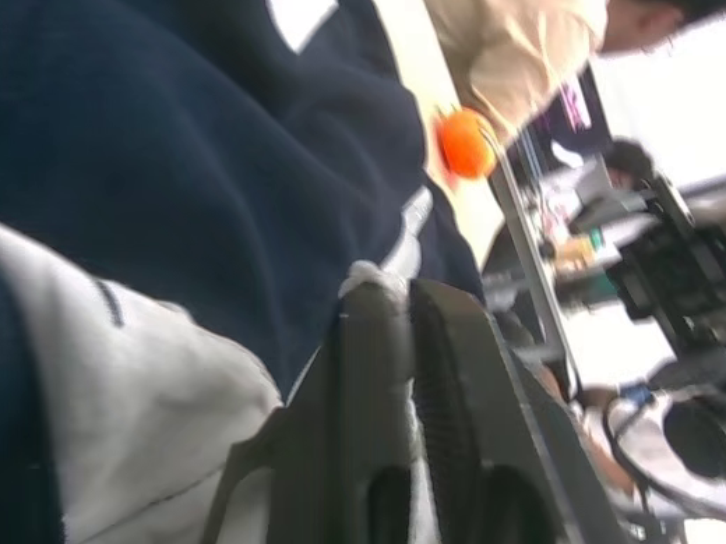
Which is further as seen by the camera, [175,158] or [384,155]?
[384,155]

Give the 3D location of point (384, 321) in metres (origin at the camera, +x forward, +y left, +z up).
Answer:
(0.078, -0.003, -0.007)

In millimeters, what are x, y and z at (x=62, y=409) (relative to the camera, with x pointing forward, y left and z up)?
(68, 38, -18)

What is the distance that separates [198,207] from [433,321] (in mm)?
58

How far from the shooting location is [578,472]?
6.3cm

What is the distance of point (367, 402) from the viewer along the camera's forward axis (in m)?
0.07

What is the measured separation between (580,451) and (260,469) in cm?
3.8

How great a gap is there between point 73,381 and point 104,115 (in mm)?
53

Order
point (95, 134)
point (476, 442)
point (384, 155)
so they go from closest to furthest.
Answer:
1. point (476, 442)
2. point (95, 134)
3. point (384, 155)

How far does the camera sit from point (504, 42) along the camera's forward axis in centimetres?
87.7

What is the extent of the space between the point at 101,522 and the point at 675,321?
29.3 centimetres

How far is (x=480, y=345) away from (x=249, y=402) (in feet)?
0.14

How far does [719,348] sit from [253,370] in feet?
0.88

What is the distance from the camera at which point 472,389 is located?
0.07 meters

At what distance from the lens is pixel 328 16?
0.859ft

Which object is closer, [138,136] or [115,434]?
[115,434]

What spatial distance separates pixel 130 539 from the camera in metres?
0.08

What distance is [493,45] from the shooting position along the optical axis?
883 millimetres

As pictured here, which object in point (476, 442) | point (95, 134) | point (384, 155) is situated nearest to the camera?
point (476, 442)

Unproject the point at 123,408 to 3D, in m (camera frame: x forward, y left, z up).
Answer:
(0.074, 0.033, -0.019)

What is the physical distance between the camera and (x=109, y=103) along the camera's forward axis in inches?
3.87

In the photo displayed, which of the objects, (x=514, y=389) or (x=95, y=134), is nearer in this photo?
(x=514, y=389)

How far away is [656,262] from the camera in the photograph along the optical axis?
11.79 inches
